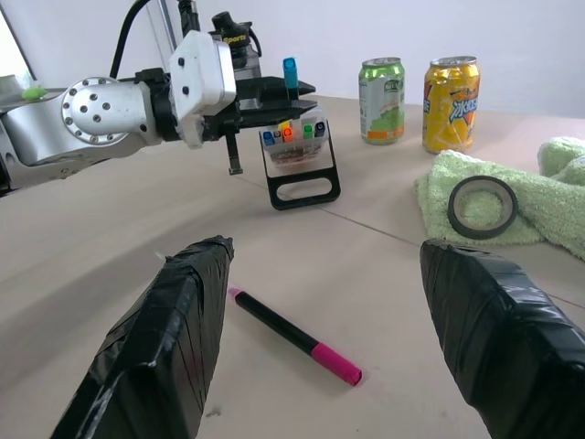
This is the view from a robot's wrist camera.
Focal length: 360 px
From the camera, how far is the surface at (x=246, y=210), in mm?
413 mm.
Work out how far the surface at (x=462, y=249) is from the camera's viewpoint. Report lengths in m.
0.085 m.
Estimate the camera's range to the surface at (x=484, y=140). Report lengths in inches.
18.7 in.
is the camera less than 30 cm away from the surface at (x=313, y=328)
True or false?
True.
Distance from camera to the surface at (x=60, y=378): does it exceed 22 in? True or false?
False.
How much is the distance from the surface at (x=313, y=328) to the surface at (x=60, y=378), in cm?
17.8 cm.
